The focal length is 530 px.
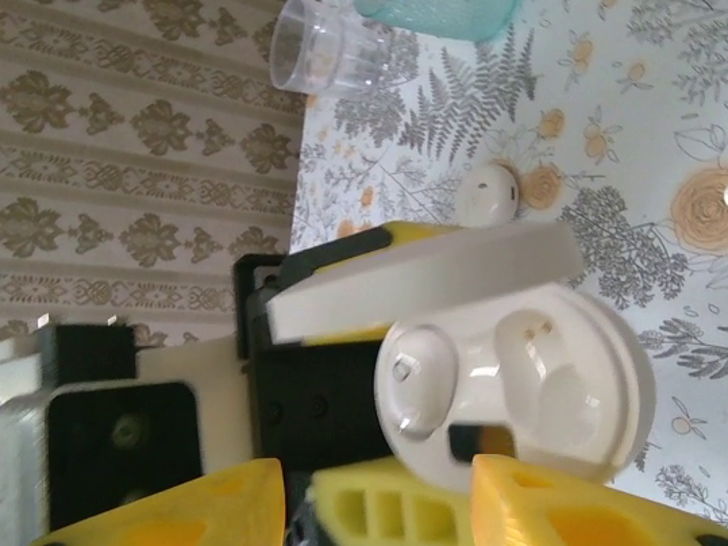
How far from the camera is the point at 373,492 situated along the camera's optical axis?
12.3 cm

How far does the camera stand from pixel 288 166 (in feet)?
2.47

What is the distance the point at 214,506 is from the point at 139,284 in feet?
2.15

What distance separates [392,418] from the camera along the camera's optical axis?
118 mm

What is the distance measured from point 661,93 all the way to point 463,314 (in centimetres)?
23.7

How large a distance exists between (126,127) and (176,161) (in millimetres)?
69

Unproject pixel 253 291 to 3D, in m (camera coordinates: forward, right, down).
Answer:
(0.171, -0.036, 0.006)

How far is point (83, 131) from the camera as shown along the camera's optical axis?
622mm

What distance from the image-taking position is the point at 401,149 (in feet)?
1.55

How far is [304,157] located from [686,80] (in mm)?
468

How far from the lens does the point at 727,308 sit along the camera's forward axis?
23.5 centimetres

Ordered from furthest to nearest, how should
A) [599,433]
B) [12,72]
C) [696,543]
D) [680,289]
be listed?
[12,72]
[680,289]
[599,433]
[696,543]

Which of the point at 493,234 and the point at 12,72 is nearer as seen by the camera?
the point at 493,234

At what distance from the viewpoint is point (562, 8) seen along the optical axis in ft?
1.08

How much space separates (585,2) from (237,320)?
287mm

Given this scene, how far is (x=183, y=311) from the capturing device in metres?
0.70

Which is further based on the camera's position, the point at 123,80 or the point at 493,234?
the point at 123,80

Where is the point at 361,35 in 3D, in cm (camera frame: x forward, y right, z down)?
(49.3, -0.2, -22.1)

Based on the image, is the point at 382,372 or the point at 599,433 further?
the point at 382,372

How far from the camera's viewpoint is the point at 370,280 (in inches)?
3.20

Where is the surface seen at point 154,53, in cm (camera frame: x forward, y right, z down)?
(65.0, -25.7, -26.9)

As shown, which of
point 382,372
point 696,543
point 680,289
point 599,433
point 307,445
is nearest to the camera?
point 696,543

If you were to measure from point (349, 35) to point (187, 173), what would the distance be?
308 millimetres
